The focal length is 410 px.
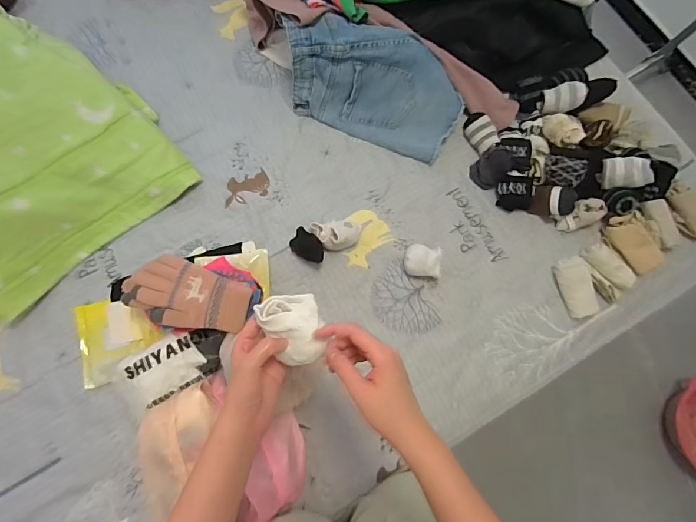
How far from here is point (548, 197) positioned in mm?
810

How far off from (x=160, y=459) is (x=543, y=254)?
766 millimetres

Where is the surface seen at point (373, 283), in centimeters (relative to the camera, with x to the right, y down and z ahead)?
(4.8, 4.1, 79.0)

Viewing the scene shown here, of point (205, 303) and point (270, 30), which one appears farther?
point (270, 30)

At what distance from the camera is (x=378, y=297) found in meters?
0.786

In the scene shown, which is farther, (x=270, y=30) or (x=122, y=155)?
(x=270, y=30)

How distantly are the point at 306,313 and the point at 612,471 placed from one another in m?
1.345

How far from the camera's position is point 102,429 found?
698 millimetres

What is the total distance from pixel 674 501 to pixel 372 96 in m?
1.440

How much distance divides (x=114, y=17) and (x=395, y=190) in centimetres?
75.9

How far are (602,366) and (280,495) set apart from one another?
1.148m

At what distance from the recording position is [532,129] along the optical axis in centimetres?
84.5

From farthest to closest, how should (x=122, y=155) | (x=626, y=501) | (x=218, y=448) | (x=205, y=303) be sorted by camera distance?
(x=626, y=501) > (x=122, y=155) > (x=205, y=303) > (x=218, y=448)

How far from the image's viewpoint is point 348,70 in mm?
774

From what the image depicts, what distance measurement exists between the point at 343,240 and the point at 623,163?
0.548m

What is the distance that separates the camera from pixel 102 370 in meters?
0.689

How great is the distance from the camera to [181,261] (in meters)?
0.665

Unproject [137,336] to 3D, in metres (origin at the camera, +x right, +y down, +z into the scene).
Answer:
(-0.376, 0.132, 0.716)

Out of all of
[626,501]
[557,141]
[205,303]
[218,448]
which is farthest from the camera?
[626,501]

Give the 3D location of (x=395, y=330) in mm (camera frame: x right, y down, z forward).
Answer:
(86, 127, 775)

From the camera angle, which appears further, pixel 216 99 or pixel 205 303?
pixel 216 99

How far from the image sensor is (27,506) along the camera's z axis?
26.23 inches

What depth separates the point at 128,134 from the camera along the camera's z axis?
0.733m
